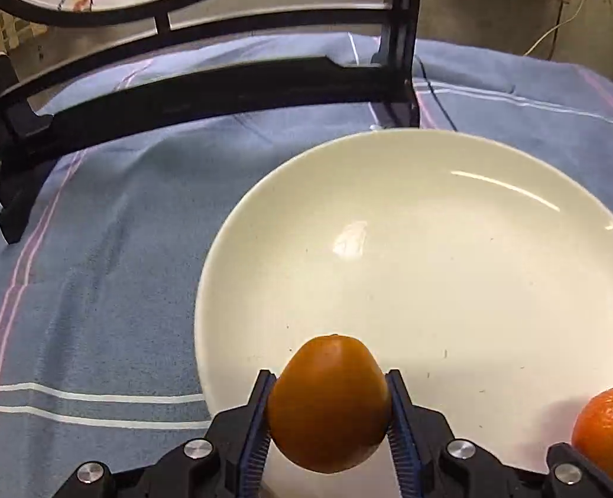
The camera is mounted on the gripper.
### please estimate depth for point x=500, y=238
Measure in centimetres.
20.1

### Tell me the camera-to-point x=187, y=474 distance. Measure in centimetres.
6.4

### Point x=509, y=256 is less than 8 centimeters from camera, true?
no

